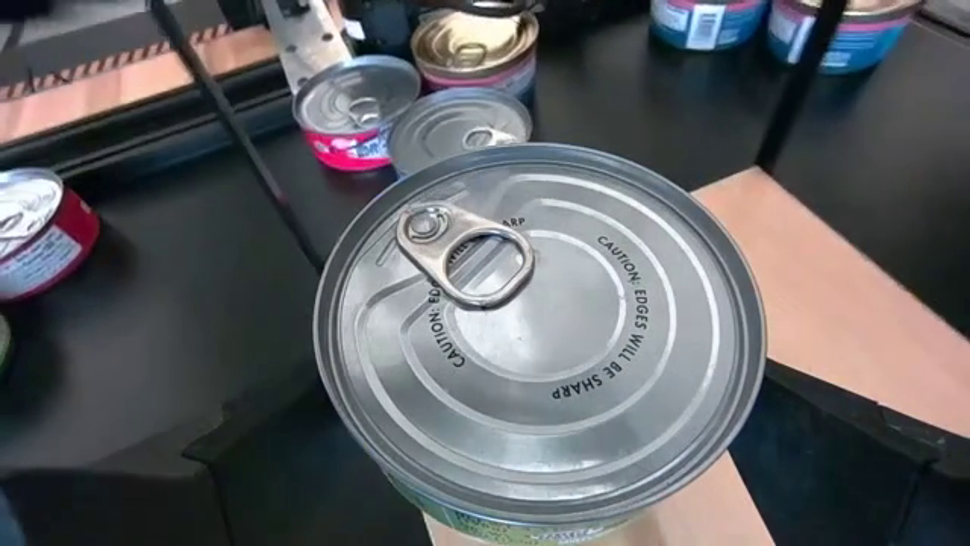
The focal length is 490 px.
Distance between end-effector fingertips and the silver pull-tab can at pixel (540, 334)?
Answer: 23 millimetres
